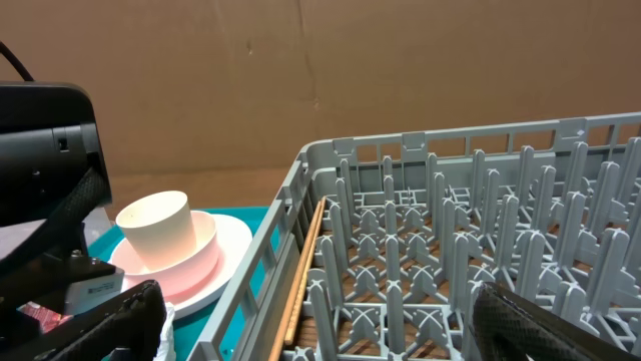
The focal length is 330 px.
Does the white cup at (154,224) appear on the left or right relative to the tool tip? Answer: left
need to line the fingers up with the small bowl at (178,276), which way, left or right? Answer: left
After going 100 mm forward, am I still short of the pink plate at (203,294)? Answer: yes
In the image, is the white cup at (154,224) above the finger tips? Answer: yes
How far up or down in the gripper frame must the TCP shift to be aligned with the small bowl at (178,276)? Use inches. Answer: 6.4 in down
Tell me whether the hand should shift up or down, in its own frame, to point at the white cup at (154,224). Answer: down
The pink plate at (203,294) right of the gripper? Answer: no
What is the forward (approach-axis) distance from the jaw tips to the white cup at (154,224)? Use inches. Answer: ~8.3 in
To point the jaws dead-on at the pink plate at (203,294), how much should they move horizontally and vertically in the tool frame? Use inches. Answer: 4.7 in left, 7.0 in down
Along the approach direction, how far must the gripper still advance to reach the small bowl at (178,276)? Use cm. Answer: ~19.3 cm
